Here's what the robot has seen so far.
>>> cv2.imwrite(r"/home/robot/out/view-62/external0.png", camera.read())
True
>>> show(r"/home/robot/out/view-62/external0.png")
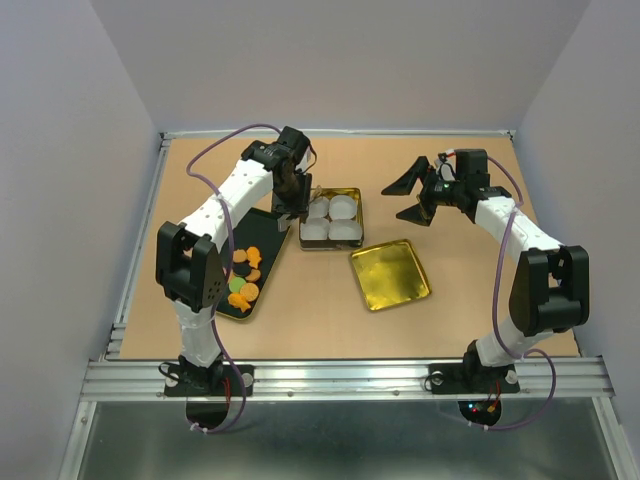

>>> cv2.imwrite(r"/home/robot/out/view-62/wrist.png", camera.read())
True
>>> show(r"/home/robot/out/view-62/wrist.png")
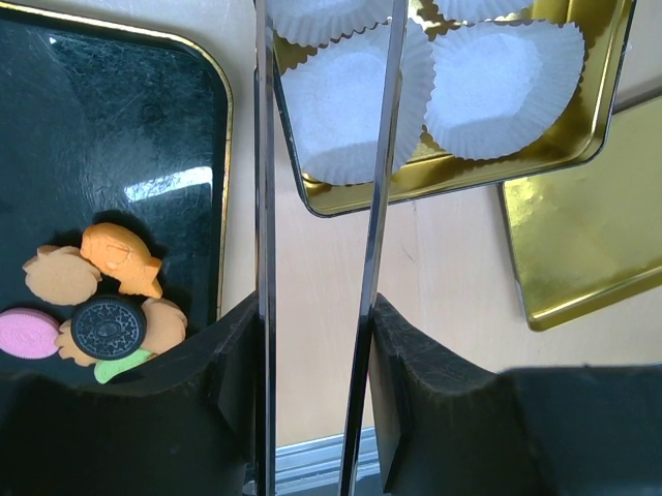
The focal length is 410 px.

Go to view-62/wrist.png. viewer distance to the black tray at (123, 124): 23 cm
